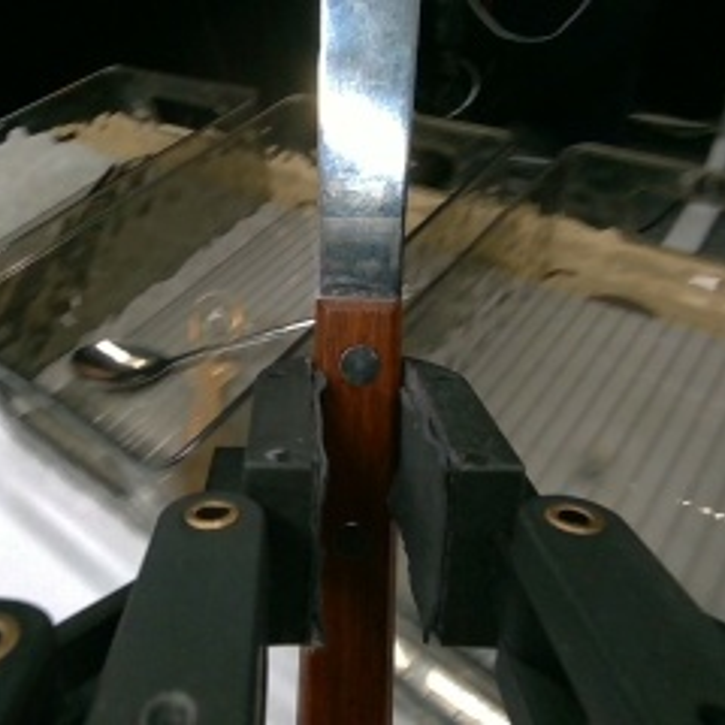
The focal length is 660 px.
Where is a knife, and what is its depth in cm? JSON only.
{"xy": [364, 590], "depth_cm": 9.0}
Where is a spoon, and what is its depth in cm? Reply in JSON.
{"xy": [119, 364], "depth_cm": 34.1}
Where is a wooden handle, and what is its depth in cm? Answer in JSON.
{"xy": [345, 672], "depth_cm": 8.9}
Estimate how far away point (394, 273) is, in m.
0.10
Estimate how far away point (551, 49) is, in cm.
137.1
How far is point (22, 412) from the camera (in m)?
0.29
